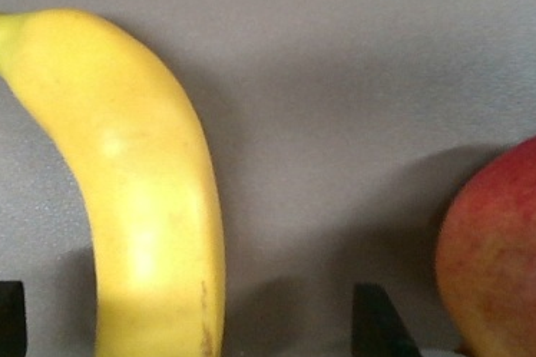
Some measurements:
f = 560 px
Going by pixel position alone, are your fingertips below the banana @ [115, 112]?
Yes.
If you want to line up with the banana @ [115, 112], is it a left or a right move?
Going by the photo, left.
